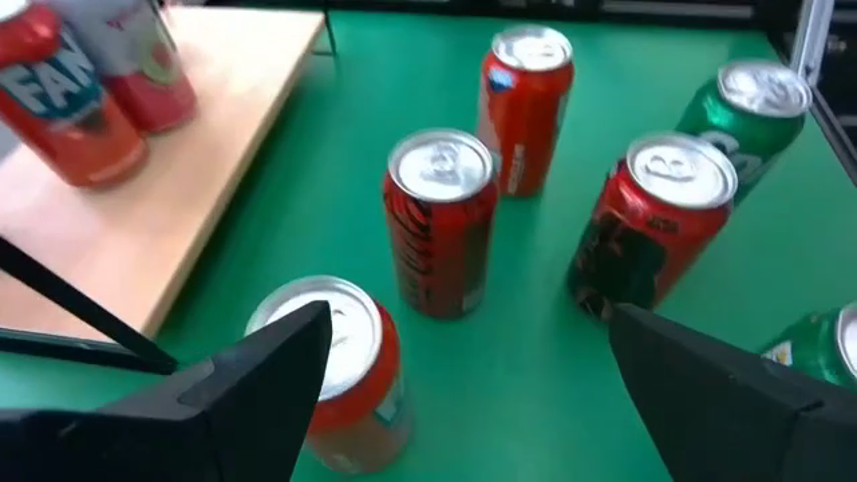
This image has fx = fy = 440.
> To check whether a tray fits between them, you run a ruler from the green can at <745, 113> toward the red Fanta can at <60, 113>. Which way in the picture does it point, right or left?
left
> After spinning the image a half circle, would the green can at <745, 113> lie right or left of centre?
left
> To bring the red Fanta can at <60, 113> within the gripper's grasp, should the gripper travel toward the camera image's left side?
yes
